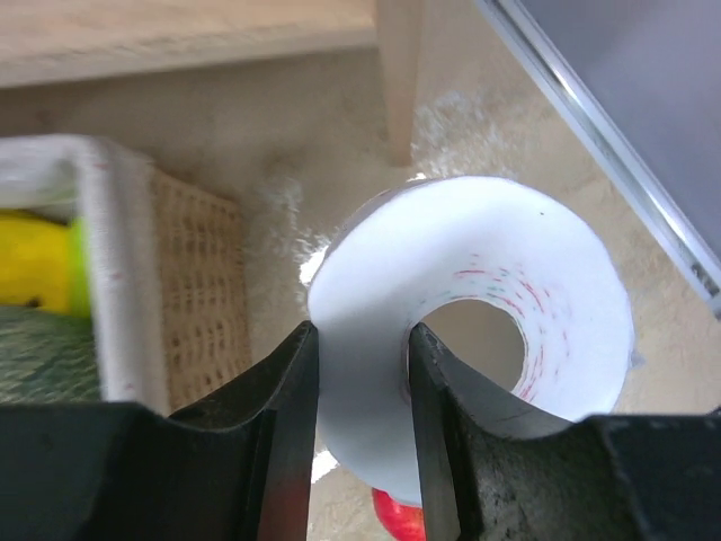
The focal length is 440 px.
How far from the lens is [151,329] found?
0.212 metres

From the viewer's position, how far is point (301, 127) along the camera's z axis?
1.168 ft

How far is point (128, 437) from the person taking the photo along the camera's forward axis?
0.038 metres

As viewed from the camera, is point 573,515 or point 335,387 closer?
point 573,515

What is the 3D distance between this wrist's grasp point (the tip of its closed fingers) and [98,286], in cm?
12.0

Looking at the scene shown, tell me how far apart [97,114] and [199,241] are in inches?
7.25

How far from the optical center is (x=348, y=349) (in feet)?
0.458

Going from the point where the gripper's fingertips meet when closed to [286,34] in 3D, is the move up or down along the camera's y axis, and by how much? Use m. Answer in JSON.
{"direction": "up", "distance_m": 0.097}

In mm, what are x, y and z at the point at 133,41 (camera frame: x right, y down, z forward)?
(-78, -78, 144)

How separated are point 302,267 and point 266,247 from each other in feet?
0.111

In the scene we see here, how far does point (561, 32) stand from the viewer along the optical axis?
345mm

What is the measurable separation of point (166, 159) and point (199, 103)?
54 mm

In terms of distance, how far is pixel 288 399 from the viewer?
0.088m

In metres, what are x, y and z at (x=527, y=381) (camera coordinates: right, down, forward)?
(0.053, 0.035, 0.147)

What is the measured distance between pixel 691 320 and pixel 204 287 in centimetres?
36.2

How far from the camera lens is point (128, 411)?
0.127 ft

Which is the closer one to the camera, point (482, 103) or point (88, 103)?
point (482, 103)

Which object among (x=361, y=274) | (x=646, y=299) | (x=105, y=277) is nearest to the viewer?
(x=361, y=274)

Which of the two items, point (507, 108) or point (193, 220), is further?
point (507, 108)

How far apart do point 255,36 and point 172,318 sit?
0.158m

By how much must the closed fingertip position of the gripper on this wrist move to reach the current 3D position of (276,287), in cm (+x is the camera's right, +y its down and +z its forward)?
(-7.4, -0.9, 21.2)

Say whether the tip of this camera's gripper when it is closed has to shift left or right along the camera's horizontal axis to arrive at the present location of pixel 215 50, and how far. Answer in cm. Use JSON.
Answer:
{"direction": "left", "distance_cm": 5.0}

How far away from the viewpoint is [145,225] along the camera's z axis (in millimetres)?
218

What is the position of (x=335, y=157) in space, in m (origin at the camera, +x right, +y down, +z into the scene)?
(-0.028, -0.096, 0.355)

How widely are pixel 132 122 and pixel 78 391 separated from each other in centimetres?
25.5

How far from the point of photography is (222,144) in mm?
361

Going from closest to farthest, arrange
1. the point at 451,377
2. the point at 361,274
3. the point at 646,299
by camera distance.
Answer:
the point at 451,377, the point at 361,274, the point at 646,299
